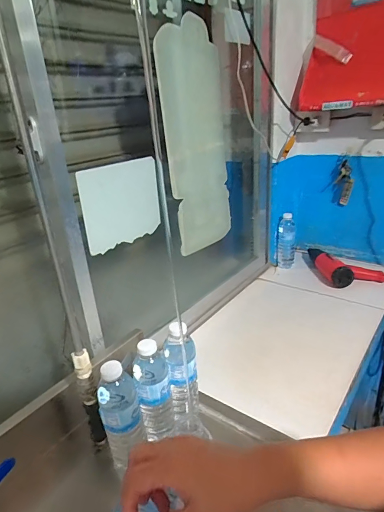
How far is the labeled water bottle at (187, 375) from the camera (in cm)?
63.4
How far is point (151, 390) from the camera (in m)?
0.565
